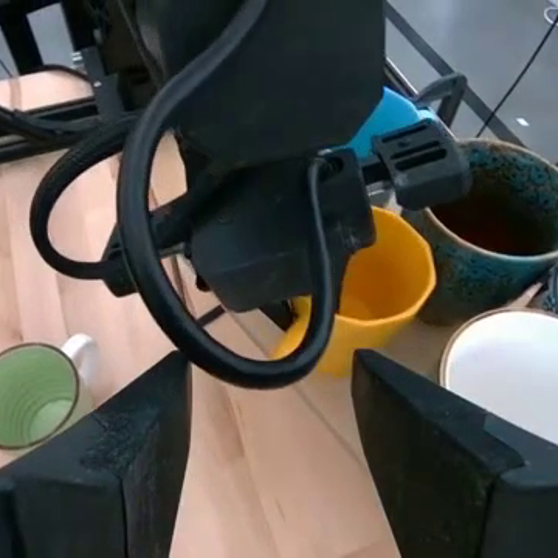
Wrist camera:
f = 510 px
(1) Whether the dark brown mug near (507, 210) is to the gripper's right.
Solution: Yes.
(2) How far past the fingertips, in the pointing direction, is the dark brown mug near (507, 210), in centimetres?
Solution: I'd say 25.2 cm.
